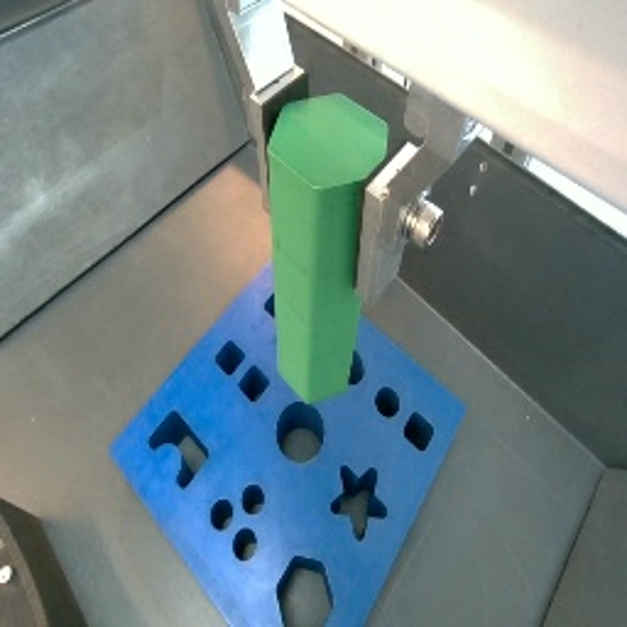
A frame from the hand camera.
In camera coordinates, the spot at pixel (x=449, y=187) has a depth of 36 cm.
Measured in 3D, the distance from the spot at pixel (x=153, y=309) to the spot at pixel (x=290, y=544) is 27 cm.
The real-world distance between the spot at pixel (x=336, y=417) and the spot at pixel (x=118, y=116) is approximately 39 cm.
The 3D distance between the spot at pixel (x=74, y=170) and the spot at pixel (x=589, y=219) comes to 53 cm.
The z-distance from the camera to the spot at pixel (x=74, y=170) is 46 cm.
The camera is separated from the spot at pixel (x=118, y=116) by 48 cm.
